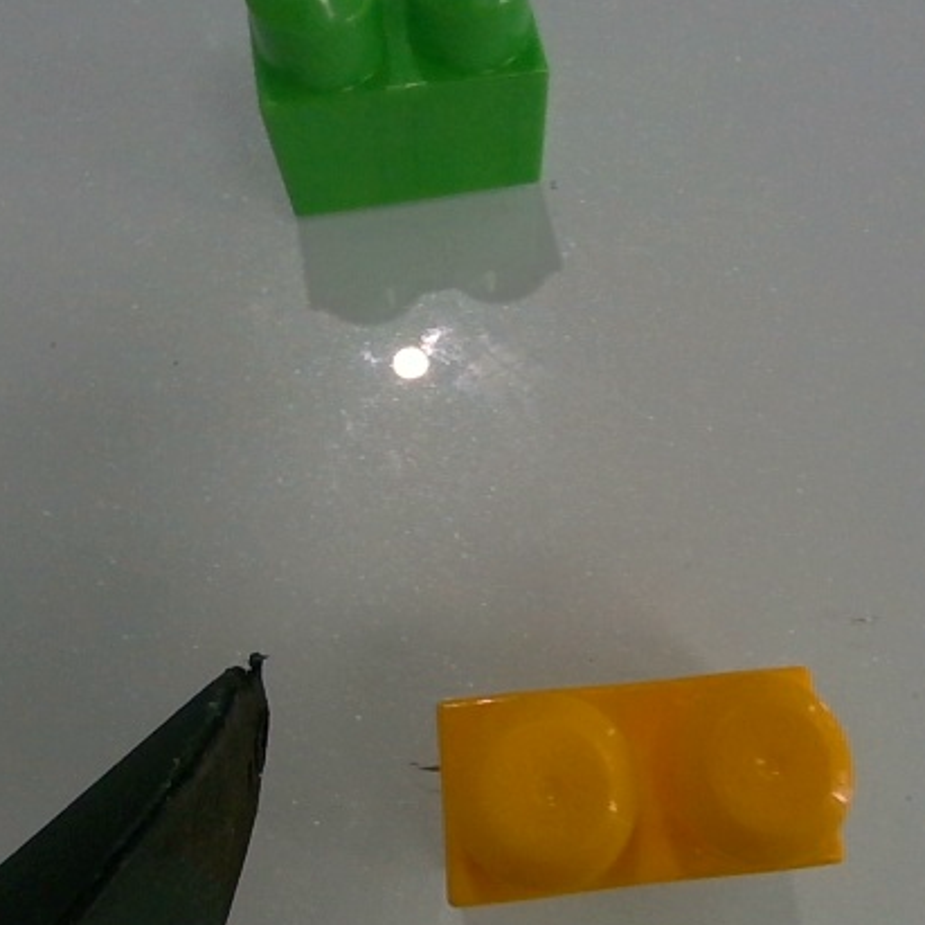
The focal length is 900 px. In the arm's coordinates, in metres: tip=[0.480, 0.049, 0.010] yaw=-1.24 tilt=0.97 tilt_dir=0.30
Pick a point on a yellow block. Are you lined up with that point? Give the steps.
Yellow block: at (644, 784)
Spot straight below the gripper: (574, 702)
Offset right in the picture ~ 0.012 m
Offset up in the picture ~ -0.011 m
Picture right, in the arm's axes = (cos(yaw), sin(yaw)) = (cos(-1.24), sin(-1.24)) = (0.325, -0.946)
Picture up, in the arm's axes = (-sin(yaw), cos(yaw)) = (0.946, 0.325)
Move = offset right * picture right + offset up * picture up = 0.012 * (0.325, -0.946) + (-0.011) * (0.946, 0.325) = (-0.007, -0.015) m
New position = tip + move = (0.480, 0.049) + (-0.007, -0.015) = (0.473, 0.034) m
Length of the move = sqrt((-0.007)**2 + (-0.015)**2) = 0.017 m
Lined up (within 0.02 m)? 0.017 < 0.02, so yes
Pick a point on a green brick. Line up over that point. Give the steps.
Green brick: at (399, 68)
Spot straight below the gripper: (574, 702)
Offset right in the picture ~ -0.035 m
Offset up in the picture ~ 0.135 m
Picture right, in the arm's axes = (cos(yaw), sin(yaw)) = (cos(-1.24), sin(-1.24)) = (0.325, -0.946)
Picture up, in the arm's axes = (-sin(yaw), cos(yaw)) = (0.946, 0.325)
Move = offset right * picture right + offset up * picture up = -0.035 * (0.325, -0.946) + 0.135 * (0.946, 0.325) = (0.116, 0.077) m
New position = tip + move = (0.480, 0.049) + (0.116, 0.077) = (0.596, 0.126) m
Length of the move = sqrt(0.116**2 + 0.077**2) = 0.139 m
Lined up before the move (within 0.02 m)? 0.139 >= 0.02, so no
